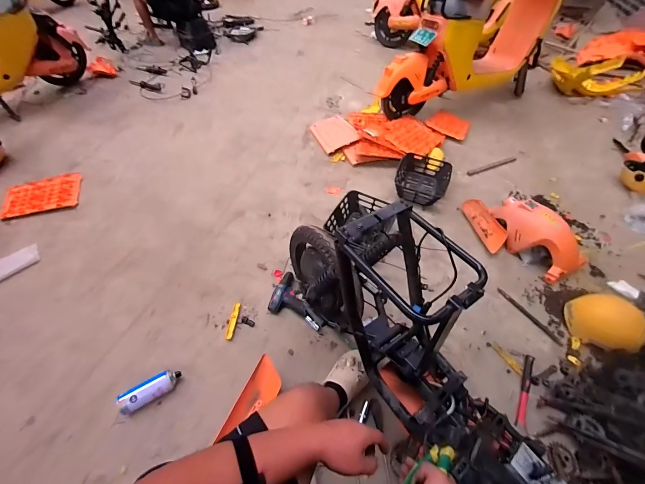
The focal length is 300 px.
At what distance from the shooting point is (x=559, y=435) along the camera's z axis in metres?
1.046

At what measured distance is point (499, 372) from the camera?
113.8 cm

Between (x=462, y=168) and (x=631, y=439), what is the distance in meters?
1.513

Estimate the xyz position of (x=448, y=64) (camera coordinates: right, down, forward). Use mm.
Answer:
(873, -1233, 2075)

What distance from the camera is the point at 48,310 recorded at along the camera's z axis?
1.181 metres

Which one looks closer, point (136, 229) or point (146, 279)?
point (146, 279)

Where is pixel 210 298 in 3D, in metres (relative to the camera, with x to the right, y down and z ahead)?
(-0.467, 0.236, 1.245)

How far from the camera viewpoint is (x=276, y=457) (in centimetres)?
40.9

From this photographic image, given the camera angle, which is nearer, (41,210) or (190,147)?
(41,210)

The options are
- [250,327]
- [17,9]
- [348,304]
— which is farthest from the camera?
[17,9]

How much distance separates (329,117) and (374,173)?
67.9cm

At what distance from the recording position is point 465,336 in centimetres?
122.3

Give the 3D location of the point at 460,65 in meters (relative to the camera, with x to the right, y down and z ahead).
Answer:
(0.979, -1.250, 2.121)

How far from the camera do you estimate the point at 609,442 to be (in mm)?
982

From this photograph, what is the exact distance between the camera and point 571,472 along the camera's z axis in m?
0.973

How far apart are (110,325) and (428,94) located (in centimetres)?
237.4

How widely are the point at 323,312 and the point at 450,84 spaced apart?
2038 mm

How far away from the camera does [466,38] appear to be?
6.446ft

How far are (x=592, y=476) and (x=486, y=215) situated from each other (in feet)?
3.689

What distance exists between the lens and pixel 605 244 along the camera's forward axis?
1.711 meters

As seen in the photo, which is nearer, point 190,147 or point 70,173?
point 70,173

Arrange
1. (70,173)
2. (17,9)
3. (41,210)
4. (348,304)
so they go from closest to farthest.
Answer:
1. (348,304)
2. (41,210)
3. (70,173)
4. (17,9)

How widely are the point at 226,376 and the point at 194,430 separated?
0.180 m
